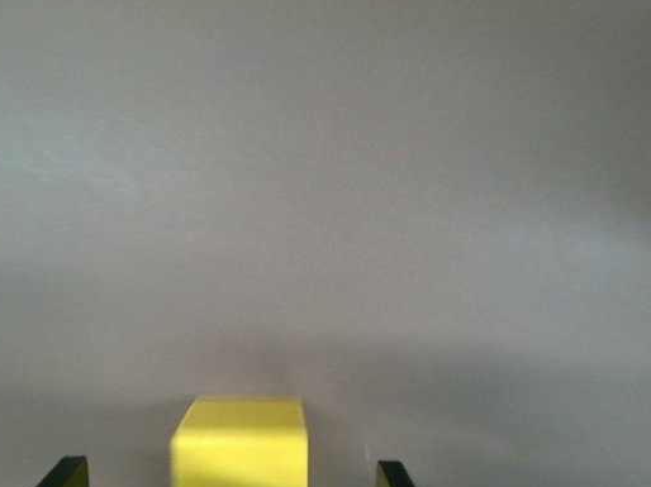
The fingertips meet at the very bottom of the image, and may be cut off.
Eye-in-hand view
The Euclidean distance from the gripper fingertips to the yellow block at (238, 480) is 1.9 cm.
